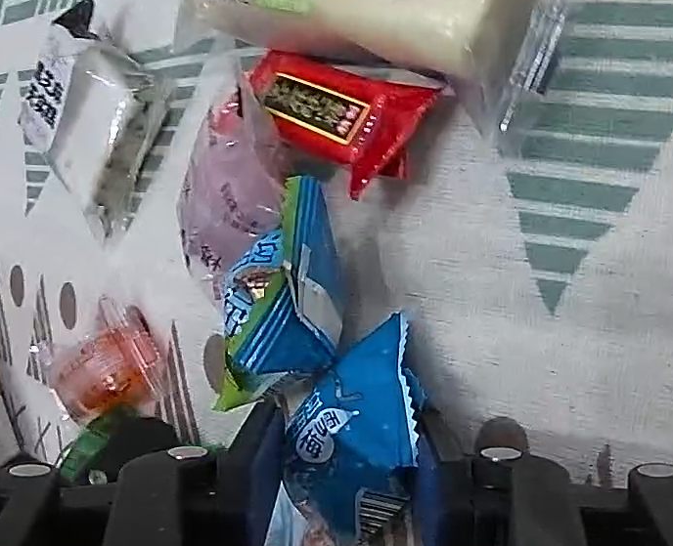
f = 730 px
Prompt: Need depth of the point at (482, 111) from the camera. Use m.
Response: 0.153 meters

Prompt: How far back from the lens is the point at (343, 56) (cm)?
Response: 17.6 centimeters

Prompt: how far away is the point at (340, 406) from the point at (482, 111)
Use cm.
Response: 7.0 centimeters

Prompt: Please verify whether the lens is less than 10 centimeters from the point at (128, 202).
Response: no

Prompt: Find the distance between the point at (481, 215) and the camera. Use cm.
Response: 16.0 centimeters

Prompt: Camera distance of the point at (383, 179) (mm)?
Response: 176 millimeters

